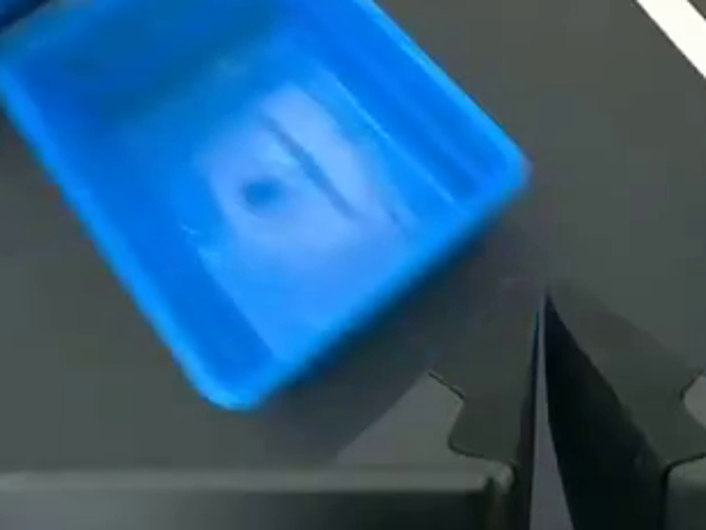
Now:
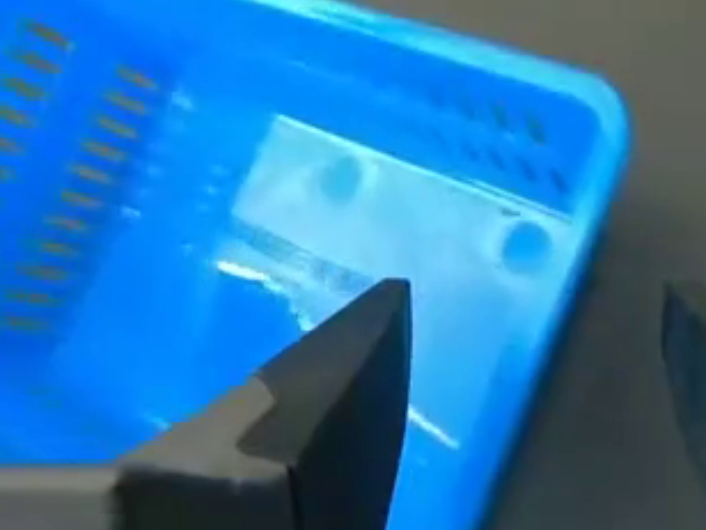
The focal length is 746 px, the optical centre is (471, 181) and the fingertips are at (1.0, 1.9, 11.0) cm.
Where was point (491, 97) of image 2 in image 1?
[461, 130]
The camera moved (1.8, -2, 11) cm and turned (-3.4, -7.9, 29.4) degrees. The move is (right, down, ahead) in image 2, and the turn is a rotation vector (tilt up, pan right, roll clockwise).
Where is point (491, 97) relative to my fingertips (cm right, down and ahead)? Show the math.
In image 1: (461, 130)
Lens distortion: small, but the point shifts too little to triangulate reliably
Depth ~ 12.5 cm
Right of the camera = (x - centre x) * depth / focal length = (491 - 471) * 12.5 / 746 = 0.3 cm
Down from the camera = (y - centre y) * depth / focal length = (97 - 181) * 12.5 / 746 = -1.4 cm
Offset = (right, down, depth) - fingertips = (0.3, -1.4, 12.5) - (1.0, 1.9, 11.0) = (-0.7, -3.3, 1.5) cm
Between the fingers? no
